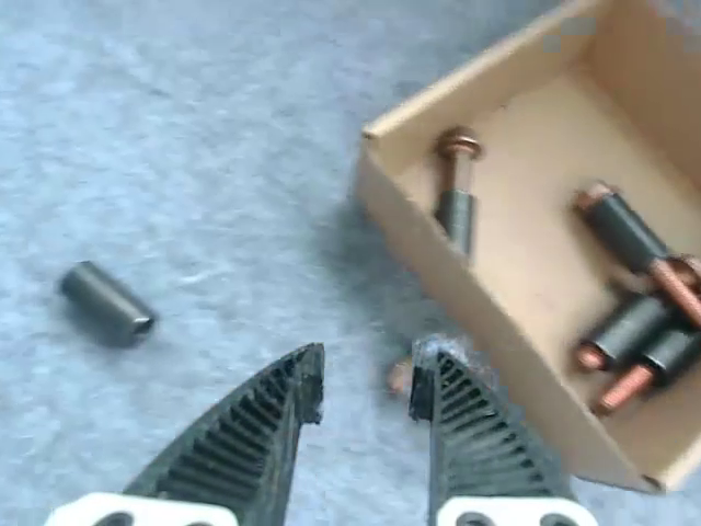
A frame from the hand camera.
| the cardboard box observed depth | 18.0 cm |
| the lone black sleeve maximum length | 3.7 cm |
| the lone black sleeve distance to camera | 18.5 cm |
